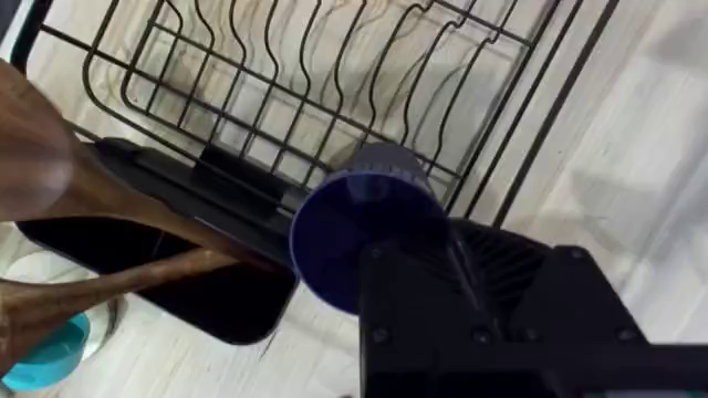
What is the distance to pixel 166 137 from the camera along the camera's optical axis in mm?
328

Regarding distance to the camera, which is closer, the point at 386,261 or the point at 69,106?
the point at 386,261

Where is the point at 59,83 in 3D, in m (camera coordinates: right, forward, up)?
(-0.244, 0.337, 0.100)

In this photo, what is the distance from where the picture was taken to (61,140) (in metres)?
0.163

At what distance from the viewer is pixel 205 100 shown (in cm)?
32.5

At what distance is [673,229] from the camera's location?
1.033 ft

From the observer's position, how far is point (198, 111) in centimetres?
32.5

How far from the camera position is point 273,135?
324mm

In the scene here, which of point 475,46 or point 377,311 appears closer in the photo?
point 377,311

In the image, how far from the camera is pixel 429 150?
32.0cm

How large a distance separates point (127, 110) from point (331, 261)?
24.4 centimetres

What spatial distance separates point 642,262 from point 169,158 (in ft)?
1.209

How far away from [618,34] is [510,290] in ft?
0.894

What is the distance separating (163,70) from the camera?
321mm

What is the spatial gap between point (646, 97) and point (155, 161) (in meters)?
0.360

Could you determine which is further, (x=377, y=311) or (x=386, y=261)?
(x=386, y=261)

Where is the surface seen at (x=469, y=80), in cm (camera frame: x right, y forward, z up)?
(9.3, 31.6, 9.7)

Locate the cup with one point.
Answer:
(360,239)
